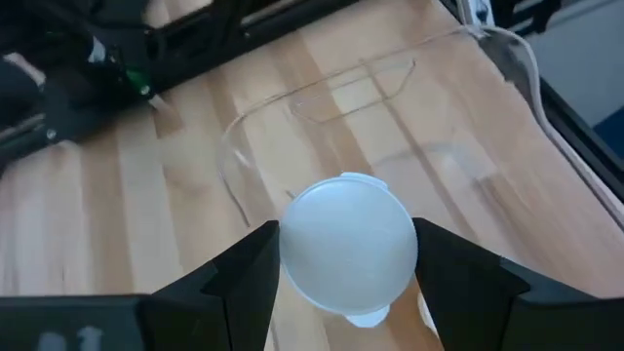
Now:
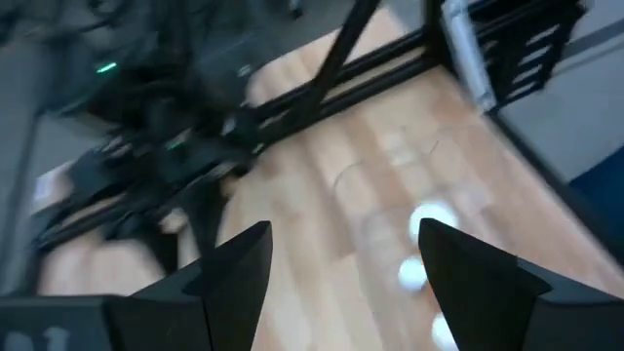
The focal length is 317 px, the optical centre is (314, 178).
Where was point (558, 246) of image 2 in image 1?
[595, 240]
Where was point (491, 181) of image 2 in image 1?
[491, 139]
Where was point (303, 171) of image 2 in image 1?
[214, 124]
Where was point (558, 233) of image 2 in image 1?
[594, 219]
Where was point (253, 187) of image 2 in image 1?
[140, 149]
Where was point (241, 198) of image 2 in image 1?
[120, 165]
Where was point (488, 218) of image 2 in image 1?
[487, 193]
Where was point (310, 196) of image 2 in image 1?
[220, 161]
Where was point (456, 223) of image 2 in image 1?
[437, 203]
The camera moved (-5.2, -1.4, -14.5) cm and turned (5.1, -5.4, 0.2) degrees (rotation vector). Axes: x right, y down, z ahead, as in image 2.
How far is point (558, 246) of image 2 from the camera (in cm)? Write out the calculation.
Match in image 1: (595, 240)
Lens distortion: small
Without the rotation = (595, 240) rotated by (-5.1, 5.4, -0.2) degrees = (661, 276)
Shift in x = 661 − 558 = 103 px
Pixels from centre = 661 − 314 = 347 px
Depth = (focal length × move right − pixels from centre × move ahead) ÷ shift = (317 × (-5.2) − 347 × (-14.5)) ÷ 103 = (-1648.4 − (-5031.5)) ÷ 103 = 3383.1 ÷ 103 = 32.8 cm
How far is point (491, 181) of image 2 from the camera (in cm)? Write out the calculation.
Match in image 1: (491, 139)
Lens distortion: small
Without the rotation = (491, 139) rotated by (-5.1, 5.4, -0.2) degrees = (531, 165)
Shift in x = 531 − 491 = 40 px
Pixels from centre = 531 − 314 = 217 px
Depth = (focal length × move right − pixels from centre × move ahead) ÷ shift = (317 × (-5.2) − 217 × (-14.5)) ÷ 40 = (-1648.4 − (-3146.5)) ÷ 40 = 1498.1 ÷ 40 = 37.5 cm
